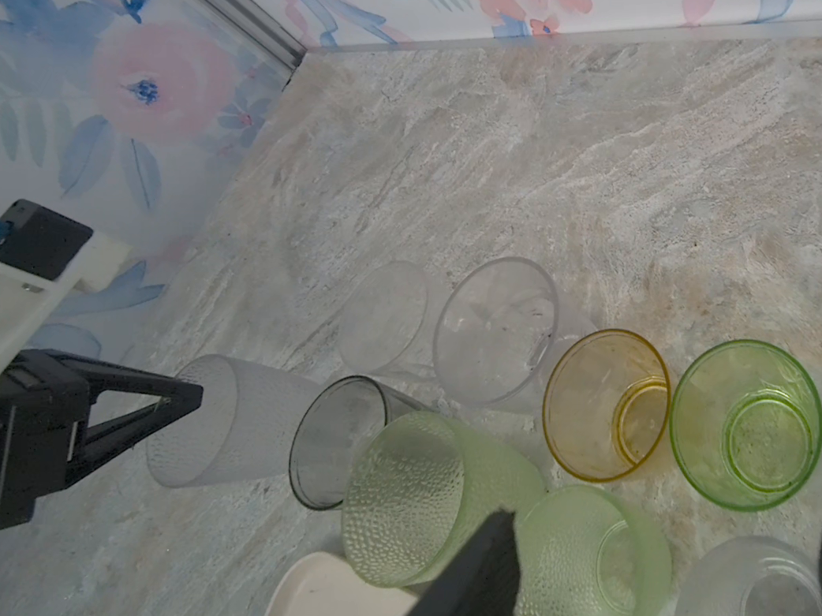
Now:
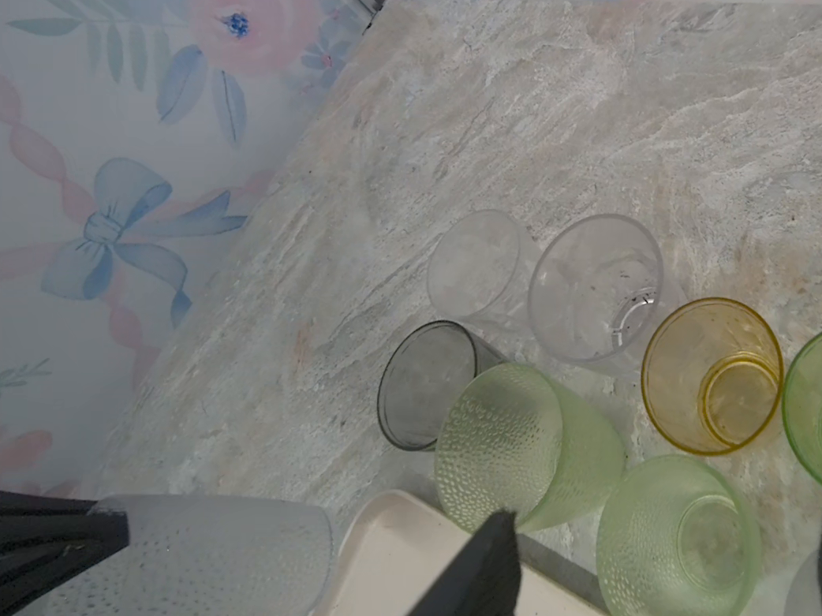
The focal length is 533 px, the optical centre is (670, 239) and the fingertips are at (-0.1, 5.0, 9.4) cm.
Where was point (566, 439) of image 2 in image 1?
[468, 481]
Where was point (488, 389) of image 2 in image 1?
[396, 440]
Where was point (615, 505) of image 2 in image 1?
[524, 540]
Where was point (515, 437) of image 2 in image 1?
[433, 484]
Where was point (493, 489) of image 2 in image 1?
[409, 539]
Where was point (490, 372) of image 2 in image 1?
[396, 423]
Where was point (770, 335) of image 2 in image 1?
[661, 360]
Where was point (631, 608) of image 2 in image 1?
out of view
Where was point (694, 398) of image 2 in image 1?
[608, 426]
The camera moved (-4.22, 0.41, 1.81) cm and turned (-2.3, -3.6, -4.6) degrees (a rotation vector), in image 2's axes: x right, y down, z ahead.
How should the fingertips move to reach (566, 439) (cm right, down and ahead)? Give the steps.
Same point in image 1: (468, 481)
Lens distortion: small
Corrected for the turn = (468, 481) rotated by (2.3, 3.6, 4.6) degrees = (491, 436)
Disparity in x = 491 - 566 = -75 px
Pixels from centre = 491 - 670 = -179 px
Depth = (focal length * move right - pixels from centre * move ahead) / disparity = (533 * (-4.22) - (-179) * 1.81) / (-75) = (-2249.26 - (-323.99)) / (-75) = -1925.27 / (-75) = 25.7 cm
Right of the camera ~ -5.0 cm
Down from the camera ~ 9.0 cm
Offset = (right, down, depth) - fingertips = (-5.0, 9.0, 25.7) - (-0.1, 5.0, 9.4) = (-4.9, 4.0, 16.3) cm
Between the fingers? no
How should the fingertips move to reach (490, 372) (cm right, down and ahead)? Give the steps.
Same point in image 1: (396, 423)
Lens distortion: small
Corrected for the turn = (396, 423) rotated by (2.3, 3.6, 4.6) degrees = (428, 374)
Disparity in x = 428 - 490 = -62 px
Pixels from centre = 428 - 670 = -242 px
Depth = (focal length * move right - pixels from centre * move ahead) / disparity = (533 * (-4.22) - (-242) * 1.81) / (-62) = (-2249.26 - (-438.02)) / (-62) = -1811.24 / (-62) = 29.2 cm
Right of the camera ~ -9.9 cm
Down from the camera ~ 6.8 cm
Offset = (right, down, depth) - fingertips = (-9.9, 6.8, 29.2) - (-0.1, 5.0, 9.4) = (-9.8, 1.8, 19.8) cm
Between the fingers? no
